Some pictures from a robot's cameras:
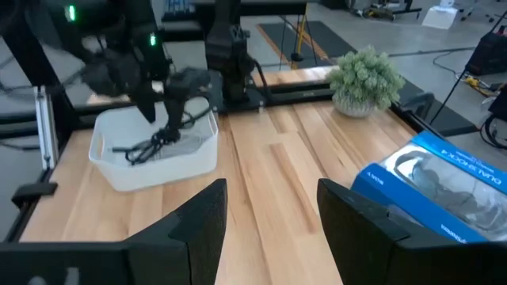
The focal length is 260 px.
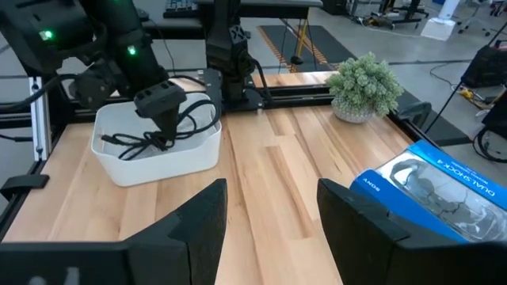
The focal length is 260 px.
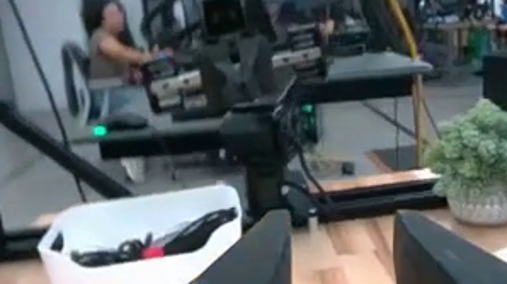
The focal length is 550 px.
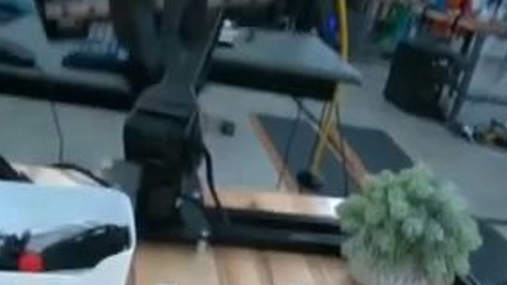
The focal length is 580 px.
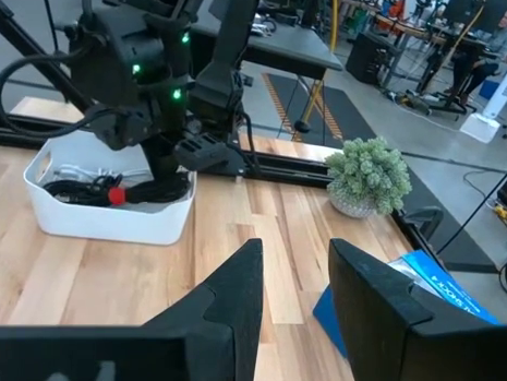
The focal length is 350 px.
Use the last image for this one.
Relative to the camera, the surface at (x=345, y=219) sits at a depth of 25.2 inches.
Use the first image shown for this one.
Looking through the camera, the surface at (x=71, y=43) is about 10.6 inches away.
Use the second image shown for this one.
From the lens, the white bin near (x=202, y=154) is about 16.8 inches away.
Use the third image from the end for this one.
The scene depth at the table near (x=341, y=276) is 22.7 inches.
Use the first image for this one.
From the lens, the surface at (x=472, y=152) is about 68.2 inches away.
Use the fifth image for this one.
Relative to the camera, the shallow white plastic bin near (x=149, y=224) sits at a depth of 18.2 inches.
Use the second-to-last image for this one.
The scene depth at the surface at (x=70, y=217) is 22.4 inches.
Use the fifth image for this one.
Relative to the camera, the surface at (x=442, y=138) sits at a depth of 152.9 inches.
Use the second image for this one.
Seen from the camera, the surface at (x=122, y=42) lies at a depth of 11.9 inches.
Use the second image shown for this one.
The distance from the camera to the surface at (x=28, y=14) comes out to 9.0 inches.
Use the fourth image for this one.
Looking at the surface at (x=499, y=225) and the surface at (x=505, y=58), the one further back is the surface at (x=505, y=58).
